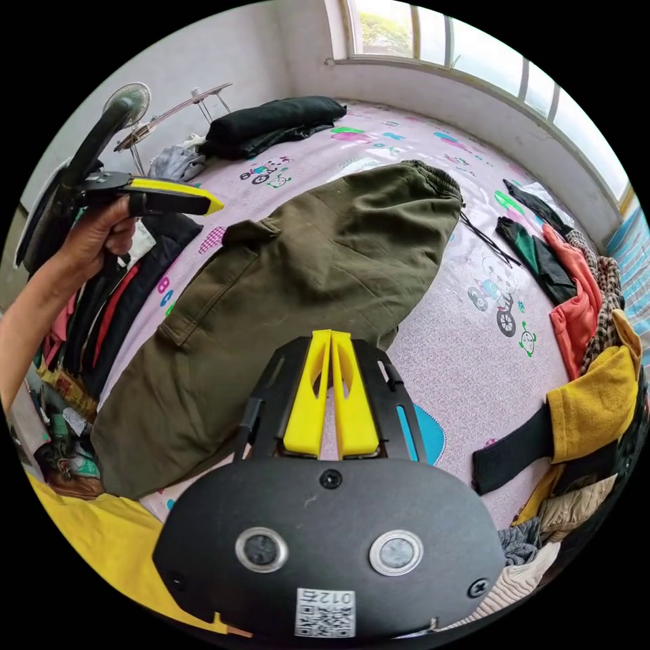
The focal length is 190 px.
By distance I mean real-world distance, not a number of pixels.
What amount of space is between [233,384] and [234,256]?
231 millimetres

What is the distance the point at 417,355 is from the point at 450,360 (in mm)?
75

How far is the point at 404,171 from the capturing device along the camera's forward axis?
1.022ft

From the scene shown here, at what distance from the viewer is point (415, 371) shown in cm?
32.4

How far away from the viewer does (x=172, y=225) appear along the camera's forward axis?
0.42 m

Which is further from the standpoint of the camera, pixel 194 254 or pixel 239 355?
pixel 194 254

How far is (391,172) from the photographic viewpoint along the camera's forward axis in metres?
0.32

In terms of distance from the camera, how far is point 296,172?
50.7cm

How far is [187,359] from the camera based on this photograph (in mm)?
293

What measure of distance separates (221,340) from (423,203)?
1.549 feet

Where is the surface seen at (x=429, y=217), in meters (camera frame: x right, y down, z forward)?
(0.211, -0.231, 0.310)

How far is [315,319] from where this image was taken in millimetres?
278

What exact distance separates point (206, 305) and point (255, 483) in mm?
350

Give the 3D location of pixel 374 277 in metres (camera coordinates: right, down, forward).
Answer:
(0.074, -0.080, 0.276)

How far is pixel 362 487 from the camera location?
42 millimetres

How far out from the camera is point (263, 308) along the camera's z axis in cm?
30.3

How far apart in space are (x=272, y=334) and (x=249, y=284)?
105 mm

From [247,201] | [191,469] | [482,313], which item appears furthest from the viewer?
[247,201]

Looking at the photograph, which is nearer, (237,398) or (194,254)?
(237,398)

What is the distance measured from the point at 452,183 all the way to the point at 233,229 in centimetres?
50.1

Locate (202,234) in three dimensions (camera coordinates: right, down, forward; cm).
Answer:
(-36.4, -28.5, 45.0)

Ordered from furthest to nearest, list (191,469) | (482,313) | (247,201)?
(247,201) > (482,313) > (191,469)

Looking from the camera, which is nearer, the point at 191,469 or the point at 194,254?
the point at 191,469
